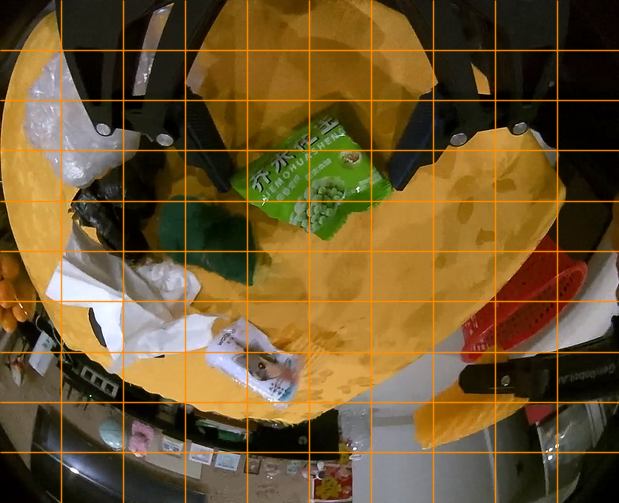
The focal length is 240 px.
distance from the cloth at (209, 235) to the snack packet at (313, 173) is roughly 58 millimeters
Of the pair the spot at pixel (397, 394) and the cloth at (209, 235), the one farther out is the spot at pixel (397, 394).
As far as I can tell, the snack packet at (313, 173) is 101 millimeters from the camera.
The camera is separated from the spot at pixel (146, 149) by 97 millimeters.
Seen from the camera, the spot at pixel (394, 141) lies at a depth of 107 millimeters.
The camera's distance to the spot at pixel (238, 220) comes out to 121 millimeters.
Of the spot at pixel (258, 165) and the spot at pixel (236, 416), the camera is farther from the spot at pixel (236, 416).
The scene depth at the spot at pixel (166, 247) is 111 millimeters.
